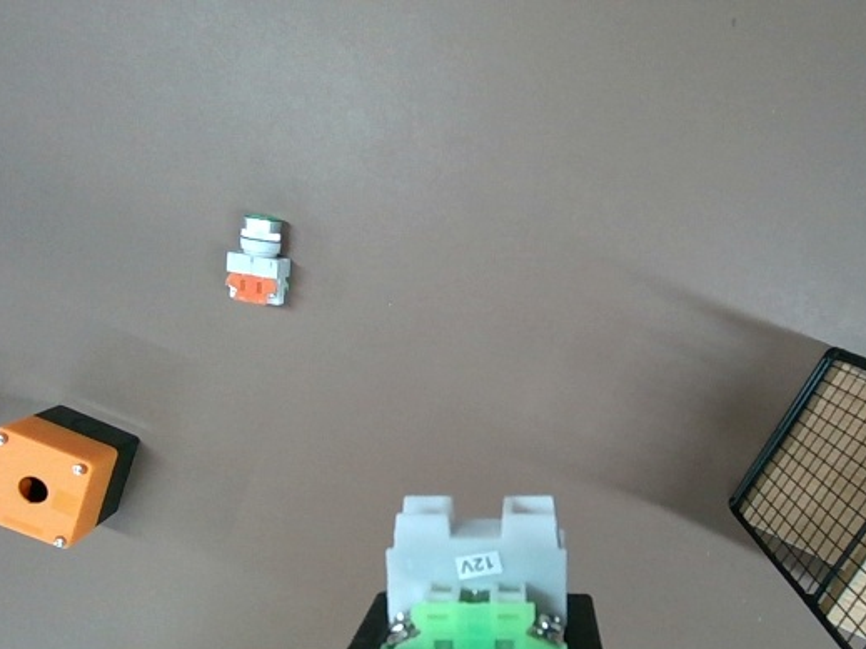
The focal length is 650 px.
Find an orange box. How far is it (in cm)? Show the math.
Position in the image: (49, 476)
Opposite edges: (30, 536), (78, 413)
Span in the image = sqrt((78 - 30)^2 + (536 - 413)^2) = 132 px
Physical span: about 9.9 cm
Depth = focal length * physical span / span in the image = 650 * 9.9 / 132 = 48.8 cm
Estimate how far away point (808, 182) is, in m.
0.485
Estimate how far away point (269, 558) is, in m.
0.562
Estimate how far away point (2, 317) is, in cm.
50.3
